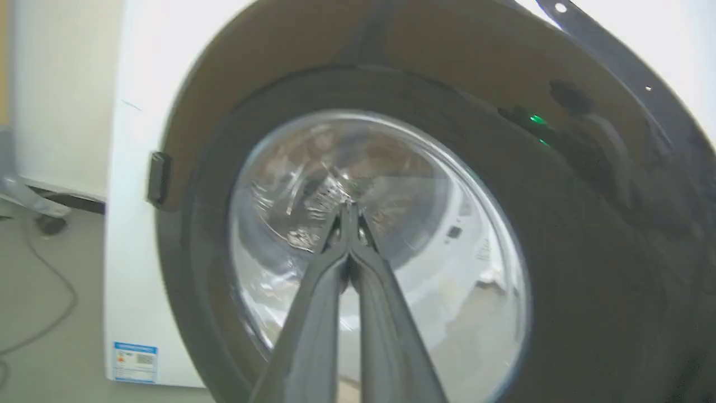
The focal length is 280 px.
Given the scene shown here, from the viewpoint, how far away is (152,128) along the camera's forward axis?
31.0 cm

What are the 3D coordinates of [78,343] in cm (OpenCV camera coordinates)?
(-57.3, 31.0, 53.4)

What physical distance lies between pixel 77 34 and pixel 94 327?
736 mm

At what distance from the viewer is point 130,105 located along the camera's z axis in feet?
0.972

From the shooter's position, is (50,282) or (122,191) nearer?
(122,191)

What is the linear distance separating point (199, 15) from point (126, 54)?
0.087m

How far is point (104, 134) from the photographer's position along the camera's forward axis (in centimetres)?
78.7

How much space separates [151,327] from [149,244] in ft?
0.539

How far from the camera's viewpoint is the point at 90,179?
0.829m

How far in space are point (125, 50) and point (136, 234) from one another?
0.752ft

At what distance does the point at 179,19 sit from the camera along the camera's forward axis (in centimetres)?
27.4

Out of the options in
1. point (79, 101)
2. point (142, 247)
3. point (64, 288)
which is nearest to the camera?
point (142, 247)

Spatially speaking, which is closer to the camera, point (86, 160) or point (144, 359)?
point (144, 359)

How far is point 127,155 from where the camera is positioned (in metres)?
0.317

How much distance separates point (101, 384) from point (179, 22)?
2.146 ft

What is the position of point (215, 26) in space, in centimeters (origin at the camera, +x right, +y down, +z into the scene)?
(-14.6, -17.5, 28.0)

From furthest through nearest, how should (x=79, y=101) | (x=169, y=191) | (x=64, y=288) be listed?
(x=79, y=101), (x=64, y=288), (x=169, y=191)

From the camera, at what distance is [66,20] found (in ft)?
2.145

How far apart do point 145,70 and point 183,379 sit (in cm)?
53.1

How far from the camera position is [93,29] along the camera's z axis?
67.7 centimetres

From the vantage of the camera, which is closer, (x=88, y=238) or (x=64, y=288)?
(x=64, y=288)

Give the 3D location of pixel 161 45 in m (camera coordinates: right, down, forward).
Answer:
(-0.203, -0.156, 0.280)

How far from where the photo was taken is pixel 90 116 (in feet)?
2.489
